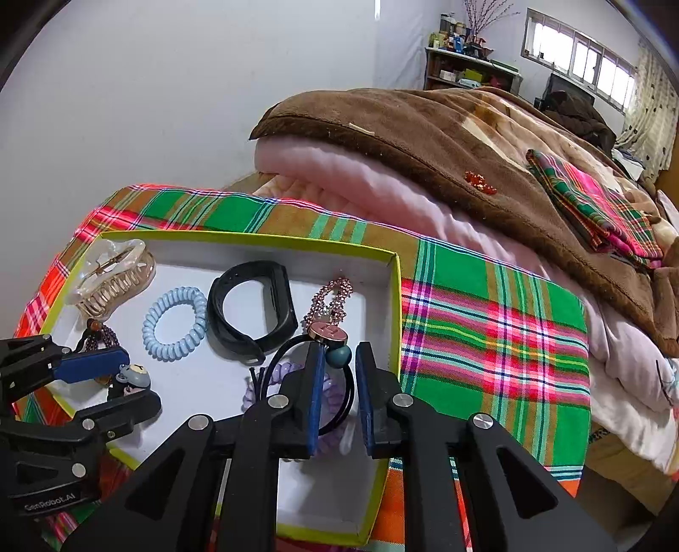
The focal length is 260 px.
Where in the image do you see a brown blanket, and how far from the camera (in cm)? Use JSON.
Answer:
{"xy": [467, 140], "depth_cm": 36.8}

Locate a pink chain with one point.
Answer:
(333, 297)

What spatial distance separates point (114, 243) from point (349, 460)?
23.1 cm

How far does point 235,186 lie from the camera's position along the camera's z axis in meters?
1.01

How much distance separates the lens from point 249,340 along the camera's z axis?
5.11 inches

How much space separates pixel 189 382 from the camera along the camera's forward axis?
13.0 centimetres

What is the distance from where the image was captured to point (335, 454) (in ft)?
0.36

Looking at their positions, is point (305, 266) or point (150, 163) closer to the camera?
point (305, 266)

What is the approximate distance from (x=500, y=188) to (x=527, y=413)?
33.3 centimetres

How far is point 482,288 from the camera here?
0.17 meters

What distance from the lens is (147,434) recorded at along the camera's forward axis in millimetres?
107

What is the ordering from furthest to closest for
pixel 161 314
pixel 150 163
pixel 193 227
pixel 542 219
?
1. pixel 150 163
2. pixel 542 219
3. pixel 193 227
4. pixel 161 314

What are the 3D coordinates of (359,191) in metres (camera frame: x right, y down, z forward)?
(0.027, -0.118, 0.315)

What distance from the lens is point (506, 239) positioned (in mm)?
264

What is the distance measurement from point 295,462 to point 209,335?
0.303 feet

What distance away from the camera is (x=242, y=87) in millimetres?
754

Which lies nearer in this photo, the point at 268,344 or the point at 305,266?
the point at 268,344

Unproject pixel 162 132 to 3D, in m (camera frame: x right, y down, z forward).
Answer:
(-0.607, -0.528, 0.638)

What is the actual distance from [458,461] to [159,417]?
156mm
